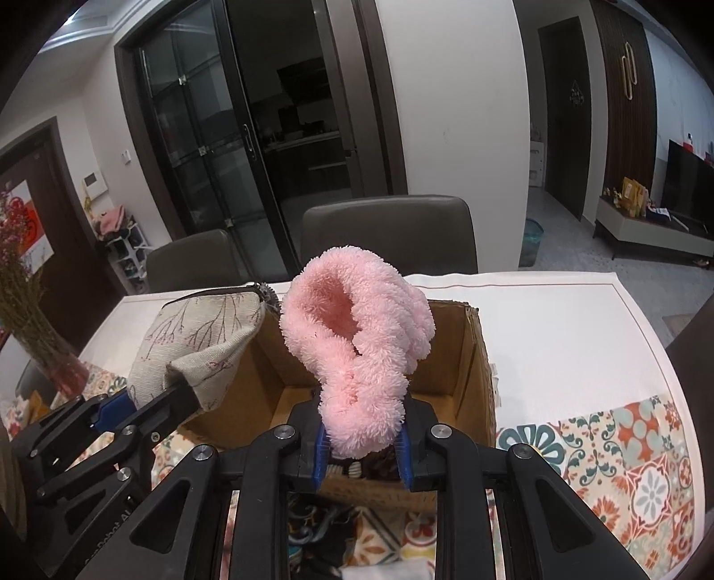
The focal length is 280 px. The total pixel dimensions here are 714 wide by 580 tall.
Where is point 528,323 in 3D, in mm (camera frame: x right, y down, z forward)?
(257, 25, 368)

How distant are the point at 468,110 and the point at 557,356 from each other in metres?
1.063

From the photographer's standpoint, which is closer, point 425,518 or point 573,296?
point 425,518

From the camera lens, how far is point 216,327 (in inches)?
5.28

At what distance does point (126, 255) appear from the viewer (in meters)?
1.403

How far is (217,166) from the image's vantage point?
1287mm

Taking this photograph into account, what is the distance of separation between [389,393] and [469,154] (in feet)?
4.081

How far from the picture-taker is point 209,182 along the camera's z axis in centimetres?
136.3

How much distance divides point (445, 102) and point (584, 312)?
99.7 centimetres

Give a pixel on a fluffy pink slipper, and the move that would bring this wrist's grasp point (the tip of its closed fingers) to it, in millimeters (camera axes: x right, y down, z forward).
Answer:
(357, 339), offset (-2, -26, -37)

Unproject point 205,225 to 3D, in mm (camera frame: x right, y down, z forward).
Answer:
(-1051, -552, 1592)

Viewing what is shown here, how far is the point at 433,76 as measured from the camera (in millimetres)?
791

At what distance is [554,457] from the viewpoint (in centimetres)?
21.6

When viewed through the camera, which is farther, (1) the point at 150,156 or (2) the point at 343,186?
(2) the point at 343,186

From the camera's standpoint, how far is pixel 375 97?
3.077ft

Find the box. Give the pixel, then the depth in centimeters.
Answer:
[472, 356], 20.1 centimeters

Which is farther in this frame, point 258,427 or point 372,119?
point 372,119

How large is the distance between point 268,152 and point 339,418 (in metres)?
3.572

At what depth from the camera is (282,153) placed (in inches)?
113.44
